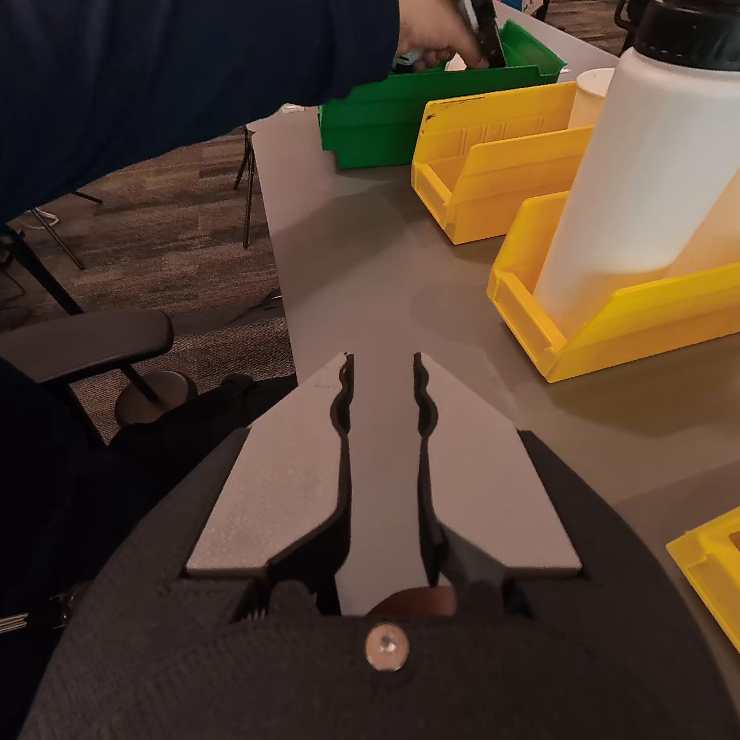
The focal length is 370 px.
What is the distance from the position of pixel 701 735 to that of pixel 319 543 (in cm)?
5.8

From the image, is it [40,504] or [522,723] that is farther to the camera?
[40,504]

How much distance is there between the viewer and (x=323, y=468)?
0.082 meters

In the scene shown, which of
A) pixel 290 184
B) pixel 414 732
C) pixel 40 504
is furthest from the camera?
pixel 290 184

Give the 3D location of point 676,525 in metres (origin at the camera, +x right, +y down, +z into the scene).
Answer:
(0.193, 0.098, 0.220)

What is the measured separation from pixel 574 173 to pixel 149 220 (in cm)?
208.0

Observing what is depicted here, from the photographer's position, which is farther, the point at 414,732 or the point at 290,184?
the point at 290,184

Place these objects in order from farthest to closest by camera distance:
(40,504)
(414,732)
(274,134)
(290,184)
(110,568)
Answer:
(274,134) → (290,184) → (40,504) → (110,568) → (414,732)

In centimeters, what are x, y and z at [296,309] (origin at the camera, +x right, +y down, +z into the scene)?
(-6.7, -5.5, 35.6)

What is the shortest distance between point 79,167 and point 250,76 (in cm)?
15.7

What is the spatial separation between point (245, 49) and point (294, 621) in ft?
1.349

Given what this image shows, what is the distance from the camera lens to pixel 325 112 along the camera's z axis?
0.459 meters

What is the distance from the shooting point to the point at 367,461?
0.258 m

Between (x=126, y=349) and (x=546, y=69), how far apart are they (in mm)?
606

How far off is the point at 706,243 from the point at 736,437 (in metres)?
0.142

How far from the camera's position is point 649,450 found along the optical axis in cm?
25.1

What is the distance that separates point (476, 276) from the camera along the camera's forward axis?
0.377m

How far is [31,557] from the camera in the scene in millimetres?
259

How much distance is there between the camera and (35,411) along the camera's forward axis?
0.323m

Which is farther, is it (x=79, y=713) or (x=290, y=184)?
(x=290, y=184)

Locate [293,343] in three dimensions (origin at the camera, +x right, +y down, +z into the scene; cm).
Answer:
(-6.5, -2.2, 32.9)

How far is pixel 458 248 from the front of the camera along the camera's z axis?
405 millimetres

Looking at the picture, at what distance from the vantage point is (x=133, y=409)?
1.183 m
